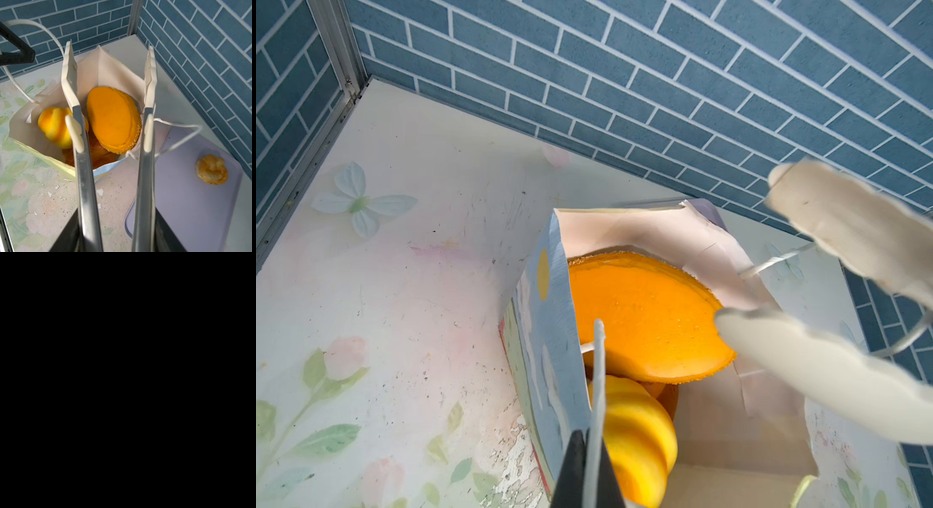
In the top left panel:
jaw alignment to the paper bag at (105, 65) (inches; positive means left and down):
[+0.5, -2.8]
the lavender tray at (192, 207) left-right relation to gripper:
right
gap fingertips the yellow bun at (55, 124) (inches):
6.6
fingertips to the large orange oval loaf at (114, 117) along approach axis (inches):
6.7
